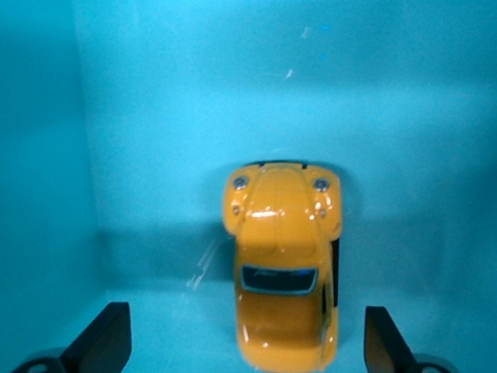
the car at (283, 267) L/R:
Right
